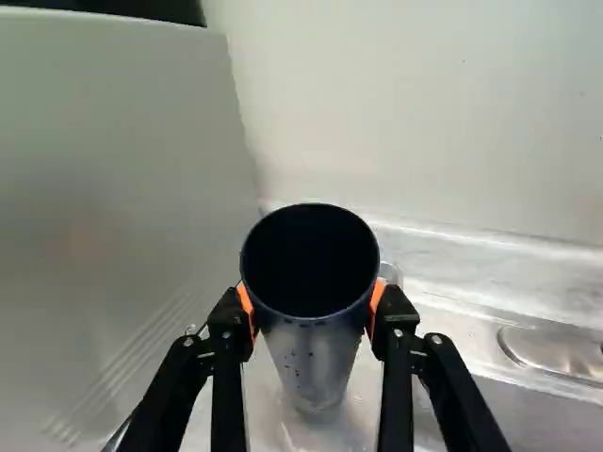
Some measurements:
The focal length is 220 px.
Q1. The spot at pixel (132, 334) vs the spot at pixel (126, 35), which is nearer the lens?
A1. The spot at pixel (126, 35) is nearer.

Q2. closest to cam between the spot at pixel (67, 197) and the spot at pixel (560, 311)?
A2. Looks like the spot at pixel (67, 197).

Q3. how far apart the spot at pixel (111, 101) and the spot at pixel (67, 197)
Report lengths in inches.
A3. Just about 2.8 in.

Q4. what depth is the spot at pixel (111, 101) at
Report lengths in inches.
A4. Approximately 6.0 in.

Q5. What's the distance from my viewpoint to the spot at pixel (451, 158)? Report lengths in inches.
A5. It's roughly 11.3 in from the lens.

